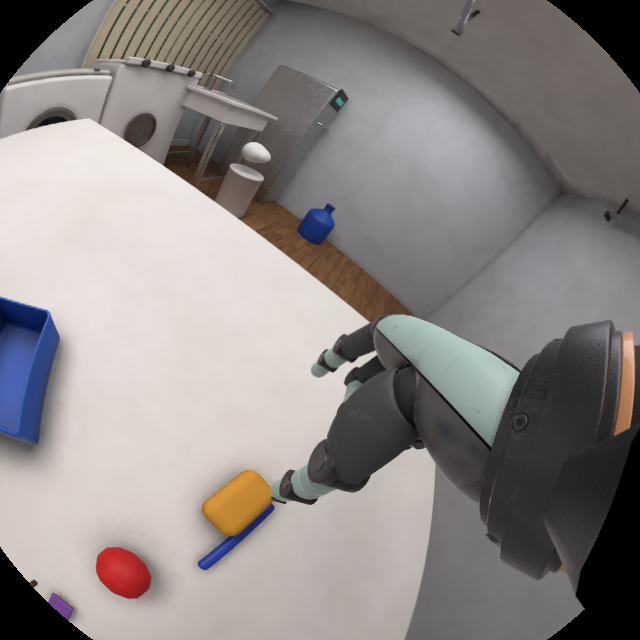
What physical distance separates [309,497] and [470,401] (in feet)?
0.294

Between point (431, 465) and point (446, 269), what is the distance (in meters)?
2.656

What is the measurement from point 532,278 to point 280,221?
8.691ft

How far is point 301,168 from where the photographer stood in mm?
2402

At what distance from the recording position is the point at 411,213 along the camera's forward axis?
7.693ft

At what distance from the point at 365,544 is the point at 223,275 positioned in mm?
537

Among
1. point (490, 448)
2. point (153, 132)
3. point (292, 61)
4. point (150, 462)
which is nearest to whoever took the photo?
point (490, 448)

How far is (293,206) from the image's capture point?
2.700 meters

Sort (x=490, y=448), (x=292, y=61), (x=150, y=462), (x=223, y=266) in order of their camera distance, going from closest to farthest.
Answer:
(x=490, y=448) → (x=150, y=462) → (x=223, y=266) → (x=292, y=61)

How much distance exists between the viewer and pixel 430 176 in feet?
6.706

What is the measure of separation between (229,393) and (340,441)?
0.874 ft

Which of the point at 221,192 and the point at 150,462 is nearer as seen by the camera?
the point at 150,462

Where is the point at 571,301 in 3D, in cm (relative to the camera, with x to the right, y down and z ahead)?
(185.2, -13.6, 102.5)

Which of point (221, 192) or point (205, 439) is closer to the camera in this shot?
point (205, 439)

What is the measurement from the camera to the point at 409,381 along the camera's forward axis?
0.232 ft

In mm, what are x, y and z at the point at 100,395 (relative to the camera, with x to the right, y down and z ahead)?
(-262, 90, 185)

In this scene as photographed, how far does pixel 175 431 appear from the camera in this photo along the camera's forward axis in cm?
22.5

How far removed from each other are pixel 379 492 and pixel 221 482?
264 mm

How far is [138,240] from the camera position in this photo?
34.2cm

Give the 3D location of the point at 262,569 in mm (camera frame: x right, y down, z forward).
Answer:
(-69, 297, 162)

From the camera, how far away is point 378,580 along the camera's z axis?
0.200 m

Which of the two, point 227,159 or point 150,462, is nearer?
point 150,462

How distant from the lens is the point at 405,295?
9.549ft
